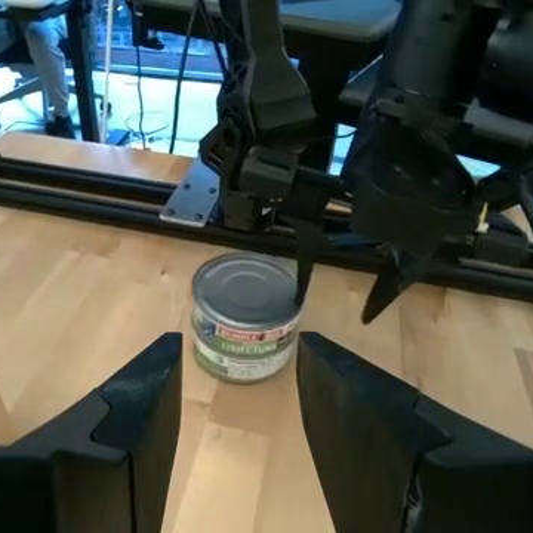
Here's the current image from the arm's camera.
Prompt: Quick check: width of the silver-lidded tuna tin at <246, 311>?
Response: 0.07 m

Prompt: Where along the depth axis is the silver-lidded tuna tin at <246, 311>, counting from the camera?
Response: 0.33 m

